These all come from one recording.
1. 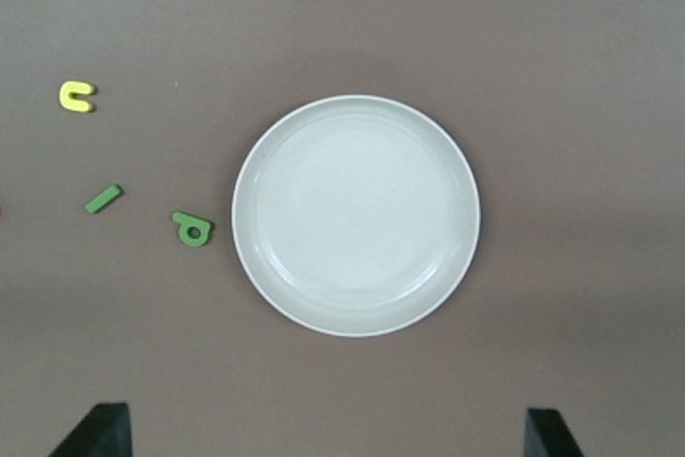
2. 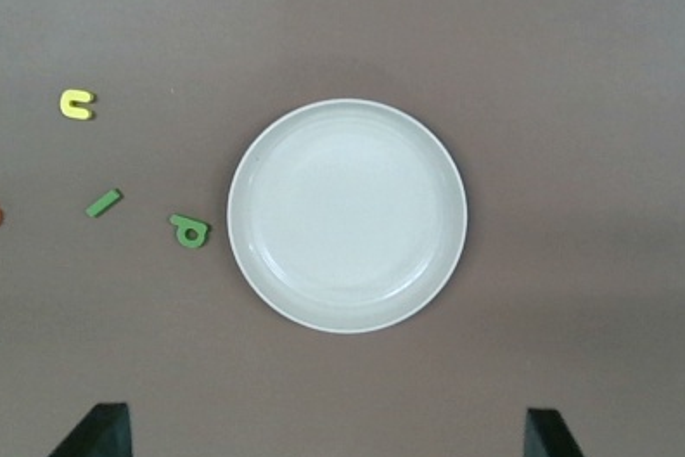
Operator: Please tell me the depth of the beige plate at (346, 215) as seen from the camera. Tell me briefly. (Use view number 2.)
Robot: Relative to the camera, the beige plate at (346, 215) sits at a depth of 577 millimetres.
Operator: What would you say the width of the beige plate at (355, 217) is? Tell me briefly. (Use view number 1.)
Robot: The real width of the beige plate at (355, 217) is roughly 202 millimetres.
